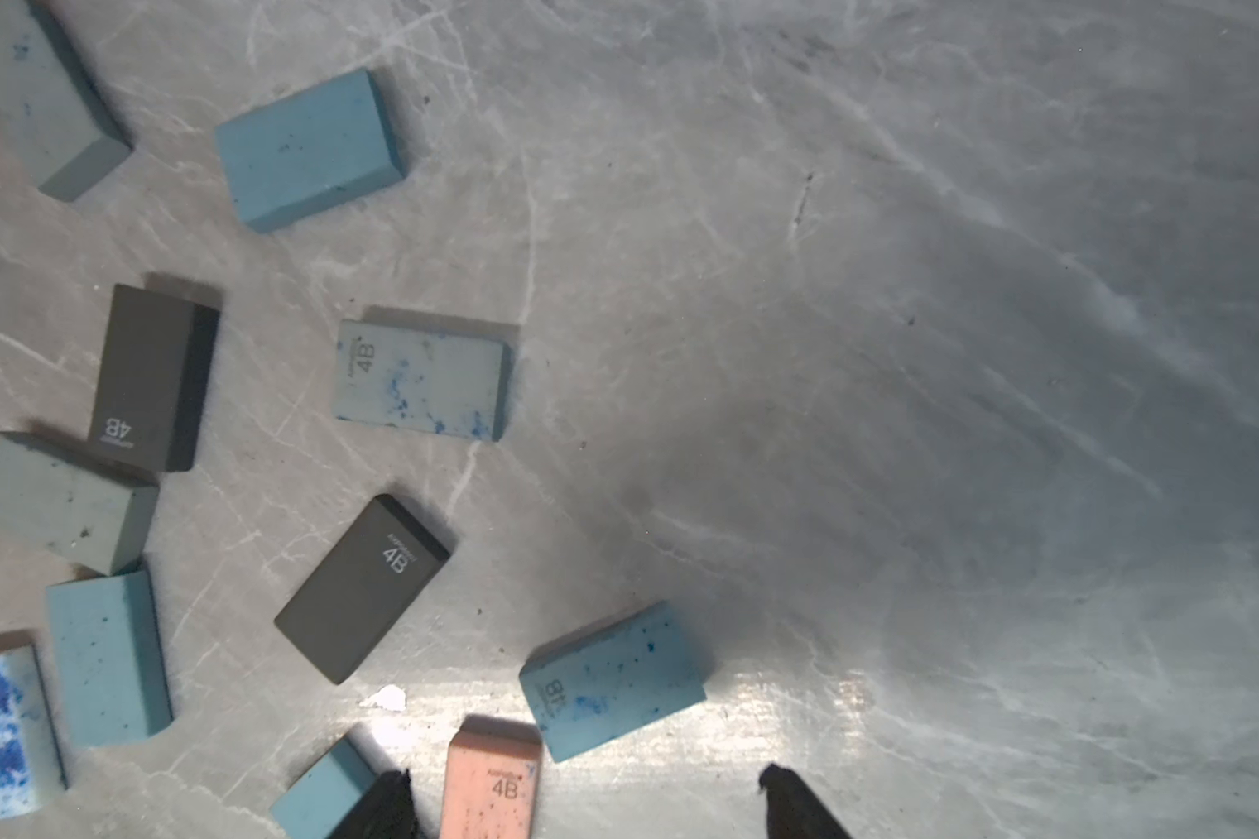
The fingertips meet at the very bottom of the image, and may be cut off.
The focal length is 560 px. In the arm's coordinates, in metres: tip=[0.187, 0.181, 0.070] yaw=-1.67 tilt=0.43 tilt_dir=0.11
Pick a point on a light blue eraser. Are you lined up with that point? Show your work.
Light blue eraser: pixel (310, 150)
Spot straight below the gripper: (610, 682)
Gap right in the picture ~ -0.078 m
Gap up in the picture ~ 0.130 m
Picture right, in the arm's axes = (cos(yaw), sin(yaw)) = (cos(-1.67), sin(-1.67)) = (-0.099, -0.995)
Picture up, in the arm's axes = (-sin(yaw), cos(yaw)) = (0.995, -0.099)
Move = gap right * picture right + gap up * picture up = -0.078 * (-0.099, -0.995) + 0.130 * (0.995, -0.099) = (0.137, 0.065) m
Target = tip + move = (0.187, 0.181) + (0.137, 0.065) = (0.324, 0.246) m
Distance to move = sqrt(0.137**2 + 0.065**2) = 0.152 m
Lined up (within 0.02 m)? 0.152 >= 0.02, so no
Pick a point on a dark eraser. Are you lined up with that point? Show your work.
Dark eraser: pixel (387, 556)
Spot straight below the gripper: (610, 682)
Gap right in the picture ~ -0.059 m
Gap up in the picture ~ 0.030 m
Picture right, in the arm's axes = (cos(yaw), sin(yaw)) = (cos(-1.67), sin(-1.67)) = (-0.099, -0.995)
Picture up, in the arm's axes = (-sin(yaw), cos(yaw)) = (0.995, -0.099)
Move = gap right * picture right + gap up * picture up = -0.059 * (-0.099, -0.995) + 0.030 * (0.995, -0.099) = (0.036, 0.056) m
Target = tip + move = (0.187, 0.181) + (0.036, 0.056) = (0.223, 0.237) m
Distance to move = sqrt(0.036**2 + 0.056**2) = 0.067 m
Lined up (within 0.02 m)? 0.067 >= 0.02, so no
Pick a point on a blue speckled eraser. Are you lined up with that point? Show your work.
Blue speckled eraser: pixel (2, 750)
Spot straight below the gripper: (610, 682)
Gap right in the picture ~ -0.175 m
Gap up in the picture ~ -0.024 m
Picture right, in the arm's axes = (cos(yaw), sin(yaw)) = (cos(-1.67), sin(-1.67)) = (-0.099, -0.995)
Picture up, in the arm's axes = (-sin(yaw), cos(yaw)) = (0.995, -0.099)
Move = gap right * picture right + gap up * picture up = -0.175 * (-0.099, -0.995) + (-0.024) * (0.995, -0.099) = (-0.007, 0.177) m
Target = tip + move = (0.187, 0.181) + (-0.007, 0.177) = (0.180, 0.358) m
Distance to move = sqrt((-0.007)**2 + 0.177**2) = 0.177 m
Lined up (within 0.02 m)? 0.177 >= 0.02, so no
